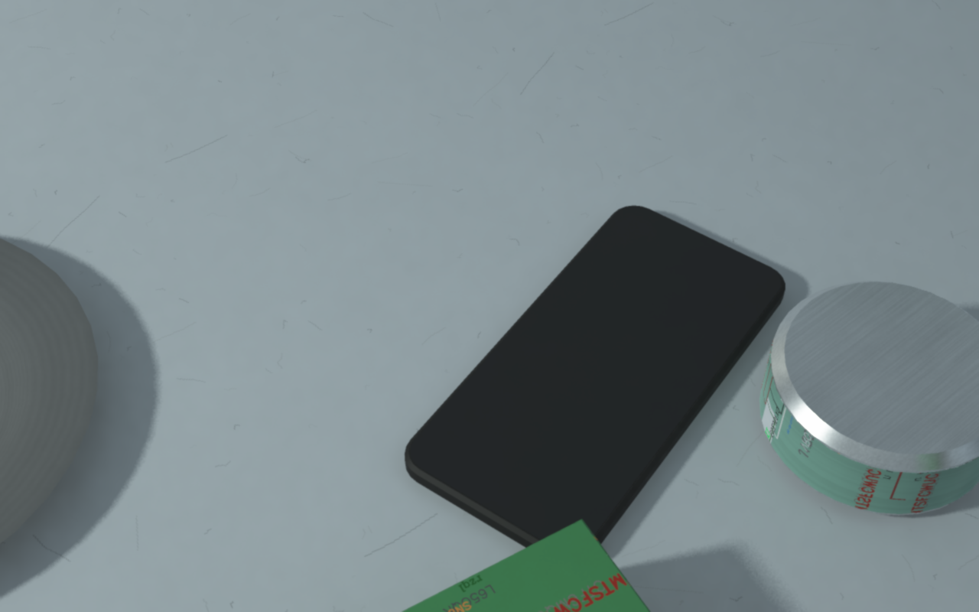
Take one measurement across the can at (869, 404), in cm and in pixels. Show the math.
True size ~ 8.6 cm
Endpoints: (869, 281), (869, 512)
Size in the image = 512 - 281 = 231 px
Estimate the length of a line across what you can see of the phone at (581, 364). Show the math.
True size ~ 7.8 cm
Endpoints: (519, 318), (679, 438)
Size in the image = sqrt((679 - 519)**2 + (438 - 318)**2) = 200 px
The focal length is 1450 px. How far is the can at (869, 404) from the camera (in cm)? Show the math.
Distance from the camera = focal length * true size / size in the image = 1450 * 8.6 / 231 = 54.0 cm
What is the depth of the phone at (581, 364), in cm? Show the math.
Distance from the camera = focal length * true size / size in the image = 1450 * 7.8 / 200 = 56.5 cm
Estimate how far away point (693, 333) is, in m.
0.55
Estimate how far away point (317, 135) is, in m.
0.63
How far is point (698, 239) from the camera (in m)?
0.58
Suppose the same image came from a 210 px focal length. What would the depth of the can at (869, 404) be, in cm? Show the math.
Distance from the camera = focal length * true size / size in the image = 210 * 8.6 / 231 = 7.8 cm
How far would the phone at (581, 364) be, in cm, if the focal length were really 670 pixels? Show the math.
Distance from the camera = focal length * true size / size in the image = 670 * 7.8 / 200 = 26.1 cm
